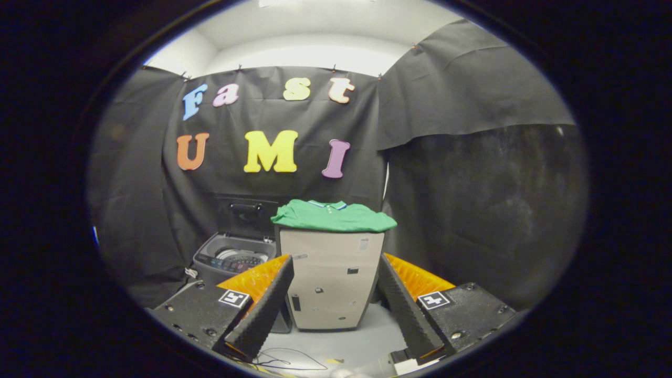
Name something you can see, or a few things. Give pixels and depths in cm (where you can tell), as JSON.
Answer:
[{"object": "black cloth wall", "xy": [131, 200]}, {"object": "pale cabinet", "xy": [330, 278], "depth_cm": 55.1}, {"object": "washing machine", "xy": [234, 259], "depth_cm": 60.8}, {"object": "thin cable", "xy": [286, 359]}, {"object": "pale floor", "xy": [363, 331]}, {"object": "folded green shirt", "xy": [333, 216], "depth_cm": 60.0}]

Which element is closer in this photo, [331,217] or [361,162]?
[331,217]

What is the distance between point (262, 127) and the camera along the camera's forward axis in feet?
3.238

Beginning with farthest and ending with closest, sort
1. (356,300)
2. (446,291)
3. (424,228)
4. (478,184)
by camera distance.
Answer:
(424,228)
(356,300)
(478,184)
(446,291)

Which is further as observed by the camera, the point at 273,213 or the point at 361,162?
the point at 361,162

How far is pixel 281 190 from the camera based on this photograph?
1.086 m

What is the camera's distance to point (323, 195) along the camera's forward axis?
3.796ft

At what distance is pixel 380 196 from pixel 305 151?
0.619 metres

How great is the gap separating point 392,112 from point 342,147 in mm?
446

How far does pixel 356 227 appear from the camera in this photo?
0.532m

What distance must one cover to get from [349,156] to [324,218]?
2.306 feet

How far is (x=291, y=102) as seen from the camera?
1.003m

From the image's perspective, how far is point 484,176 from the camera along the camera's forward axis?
444 millimetres

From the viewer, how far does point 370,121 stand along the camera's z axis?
1.134 meters

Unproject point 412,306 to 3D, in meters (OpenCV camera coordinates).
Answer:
(0.039, 0.073, 0.064)

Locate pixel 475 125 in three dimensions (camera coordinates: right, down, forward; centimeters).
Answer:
(51.0, -28.4, 43.0)

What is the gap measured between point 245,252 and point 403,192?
98.7 cm

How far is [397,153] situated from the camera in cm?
102.7
